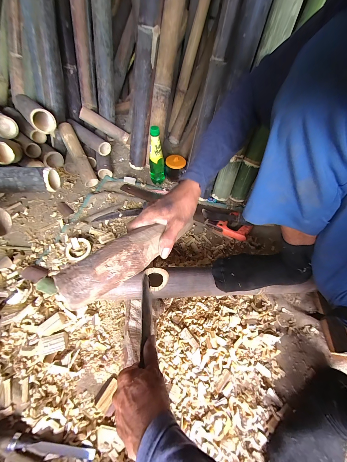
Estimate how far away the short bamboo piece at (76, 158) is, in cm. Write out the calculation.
Edges: (62, 122), (93, 186)
Actual span ≈ 28.4 cm
Span in the image = √((93 - 62)² + (186 - 122)²) = 71 px
Focal length ≈ 190 px
Depth = focal length · actual span / span in the image = 190 · 28.4 / 71 = 76.0 cm
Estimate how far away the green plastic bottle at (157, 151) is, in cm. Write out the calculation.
Edges: (154, 125), (158, 184)
Actual span ≈ 22.1 cm
Span in the image = √((158 - 154)² + (184 - 125)²) = 59 px
Depth = focal length · actual span / span in the image = 190 · 22.1 / 59 = 71.2 cm
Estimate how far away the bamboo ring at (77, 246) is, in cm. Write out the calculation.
Edges: (65, 249), (91, 249)
Actual span ≈ 7.9 cm
Span in the image = 91 - 65 = 26 px
Depth = focal length · actual span / span in the image = 190 · 7.9 / 26 = 57.7 cm
